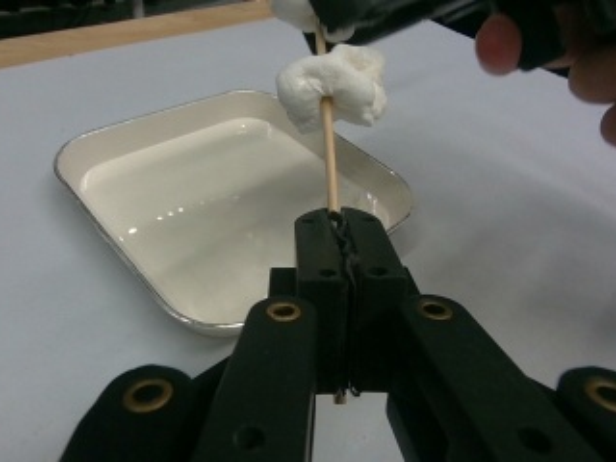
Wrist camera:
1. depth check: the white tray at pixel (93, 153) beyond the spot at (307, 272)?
yes
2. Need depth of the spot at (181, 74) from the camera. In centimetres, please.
32.7 centimetres
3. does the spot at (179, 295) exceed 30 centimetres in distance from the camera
no
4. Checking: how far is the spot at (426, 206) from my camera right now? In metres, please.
0.258 metres
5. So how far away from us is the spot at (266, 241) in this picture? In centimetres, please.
21.5 centimetres
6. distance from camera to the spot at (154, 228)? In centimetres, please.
20.9 centimetres
